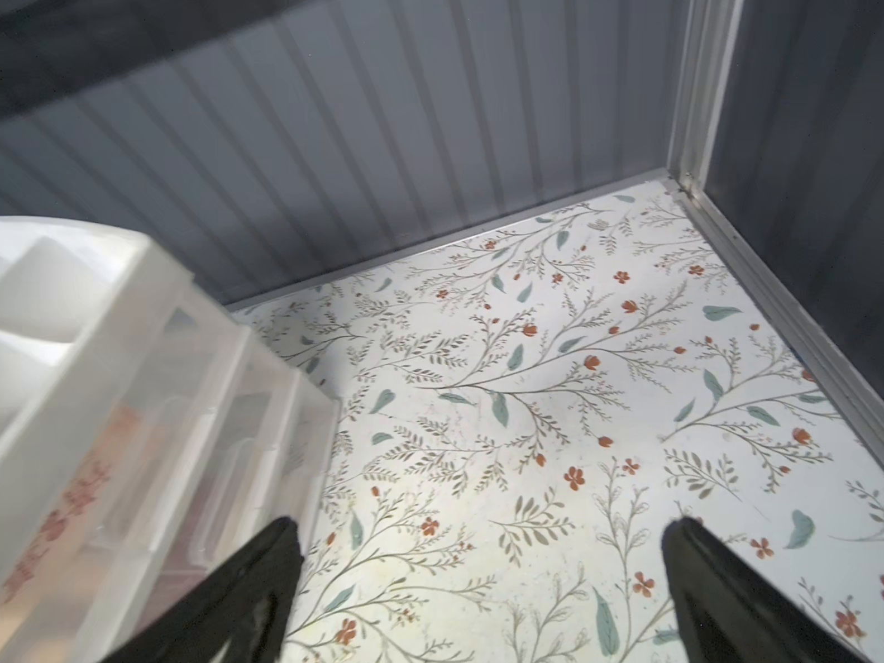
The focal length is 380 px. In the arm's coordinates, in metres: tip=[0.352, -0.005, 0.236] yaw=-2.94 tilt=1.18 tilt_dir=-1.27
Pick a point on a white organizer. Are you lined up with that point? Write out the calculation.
White organizer: pixel (148, 436)
Where the gripper would land if lowered straight down: (564, 624)
Error right in the picture ≈ -0.233 m
Error up in the picture ≈ 0.079 m
Picture right, in the arm's axes = (cos(yaw), sin(yaw)) = (cos(-2.94), sin(-2.94)) = (-0.980, -0.200)
Picture up, in the arm's axes = (-sin(yaw), cos(yaw)) = (0.200, -0.980)
Move = error right × picture right + error up × picture up = -0.233 × (-0.980, -0.200) + 0.079 × (0.200, -0.980) = (0.244, -0.031) m
Target = tip + move = (0.352, -0.005) + (0.244, -0.031) = (0.596, -0.036) m
Distance to move = √(0.244² + (-0.031)²) = 0.246 m
Lined up (within 0.02 m)? 0.246 ≥ 0.02, so no
